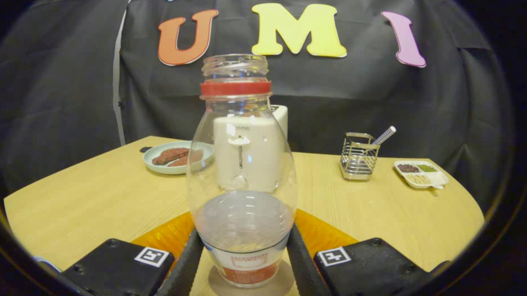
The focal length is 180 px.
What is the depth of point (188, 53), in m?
0.695
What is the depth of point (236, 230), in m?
0.086
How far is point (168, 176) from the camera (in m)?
0.384
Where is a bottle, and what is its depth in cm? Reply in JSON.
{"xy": [242, 193], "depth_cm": 8.4}
